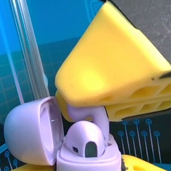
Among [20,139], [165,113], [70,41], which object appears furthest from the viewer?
[70,41]

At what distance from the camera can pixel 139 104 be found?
0.341 ft

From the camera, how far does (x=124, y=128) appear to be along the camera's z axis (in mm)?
718

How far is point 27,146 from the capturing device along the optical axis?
0.07 m

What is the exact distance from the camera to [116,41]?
0.266 ft

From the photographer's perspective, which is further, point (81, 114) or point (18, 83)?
point (18, 83)

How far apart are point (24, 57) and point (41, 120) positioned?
71.6 centimetres

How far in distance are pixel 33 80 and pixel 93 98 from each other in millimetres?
718

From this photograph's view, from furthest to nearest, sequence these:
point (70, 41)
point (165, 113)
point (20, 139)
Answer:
point (70, 41) > point (165, 113) > point (20, 139)

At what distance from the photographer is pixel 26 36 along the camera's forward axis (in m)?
0.74

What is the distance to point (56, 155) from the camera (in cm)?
7.8

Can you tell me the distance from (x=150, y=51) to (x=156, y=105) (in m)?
0.04

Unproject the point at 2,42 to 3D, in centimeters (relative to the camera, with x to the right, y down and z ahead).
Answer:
(-24.5, -12.6, 69.1)

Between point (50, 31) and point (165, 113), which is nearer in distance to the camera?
point (165, 113)

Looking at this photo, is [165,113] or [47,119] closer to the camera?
[47,119]

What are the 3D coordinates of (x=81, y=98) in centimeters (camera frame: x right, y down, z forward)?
(-0.1, 0.4, 8.4)

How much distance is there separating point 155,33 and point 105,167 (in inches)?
1.85

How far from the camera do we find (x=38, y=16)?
0.74 m

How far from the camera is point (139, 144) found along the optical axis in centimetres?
71.3

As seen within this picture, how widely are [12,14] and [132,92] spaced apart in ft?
2.38

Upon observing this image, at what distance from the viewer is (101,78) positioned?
3.24 inches

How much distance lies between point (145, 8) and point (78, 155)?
5.7cm

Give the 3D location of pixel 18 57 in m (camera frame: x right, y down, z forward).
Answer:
(-0.213, -0.087, 0.741)
